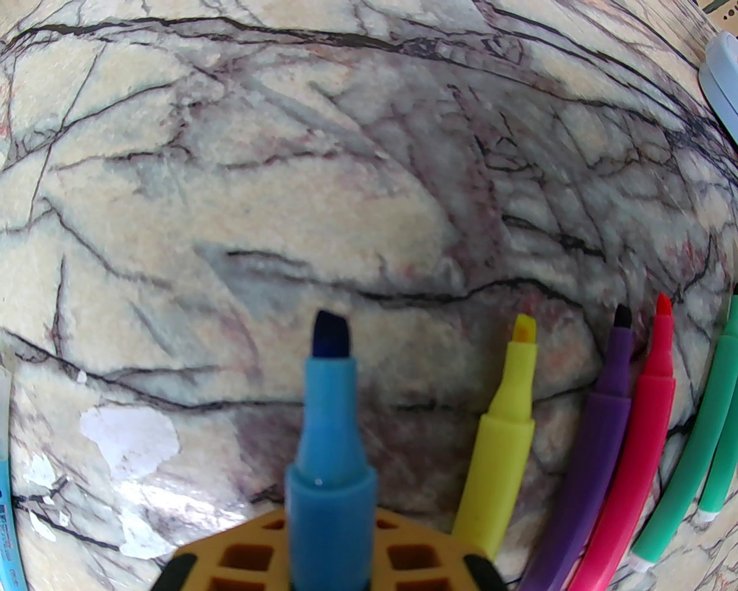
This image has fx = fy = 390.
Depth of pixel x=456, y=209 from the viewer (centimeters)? Its depth is about 9.8 cm.
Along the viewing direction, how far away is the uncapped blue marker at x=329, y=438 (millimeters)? I'd say 55 mm.
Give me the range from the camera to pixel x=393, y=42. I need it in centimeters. Roughly 10.3 cm.
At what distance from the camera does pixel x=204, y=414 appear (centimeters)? Approximately 9.7 cm.
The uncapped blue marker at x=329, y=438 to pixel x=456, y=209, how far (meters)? Around 0.071 m, point to point.
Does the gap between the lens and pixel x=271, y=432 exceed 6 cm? yes
